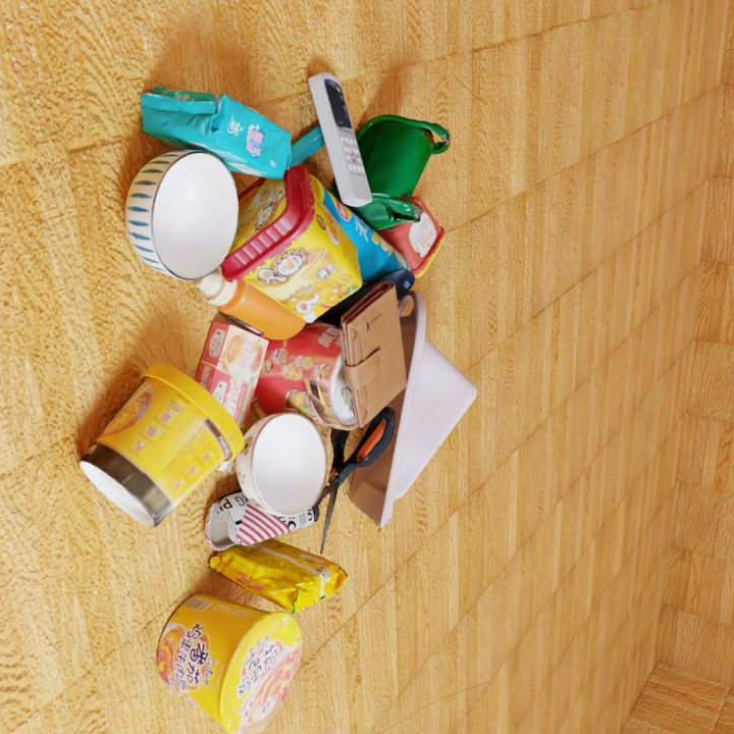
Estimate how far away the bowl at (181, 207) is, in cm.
85.8
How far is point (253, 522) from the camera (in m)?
1.048
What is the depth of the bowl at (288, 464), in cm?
103.2
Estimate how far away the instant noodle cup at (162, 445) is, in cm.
87.5
